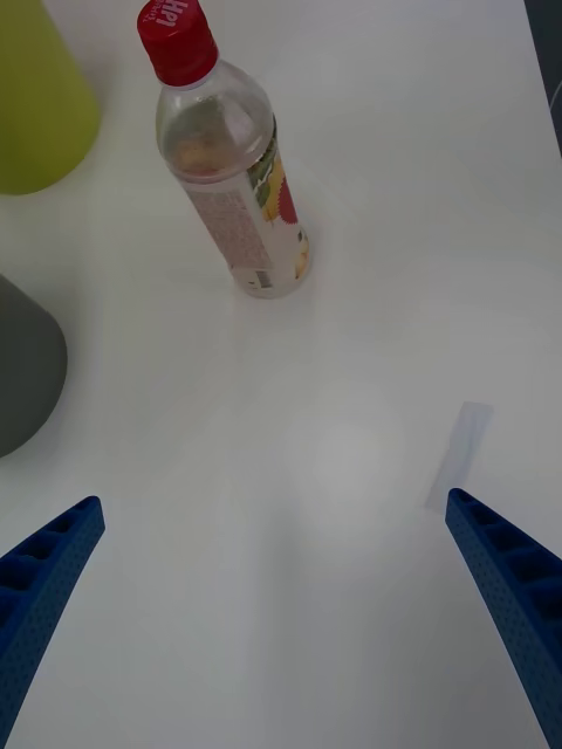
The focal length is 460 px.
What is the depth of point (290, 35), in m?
0.461
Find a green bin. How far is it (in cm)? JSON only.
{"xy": [38, 100], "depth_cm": 40.7}
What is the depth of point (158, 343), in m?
0.394
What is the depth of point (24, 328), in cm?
34.5
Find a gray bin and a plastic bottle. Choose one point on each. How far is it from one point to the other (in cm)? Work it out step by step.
Gray bin: pixel (26, 369), depth ≈ 35.1 cm
Plastic bottle: pixel (228, 186), depth ≈ 25.7 cm
Difference across the image ≈ 19.4 cm
Depth difference = 35.1 − 25.7 = 9.4 cm
Straight-line distance = √(difference across the image² + depth difference²) = √(19.4² + 9.4²) = 21.6 cm
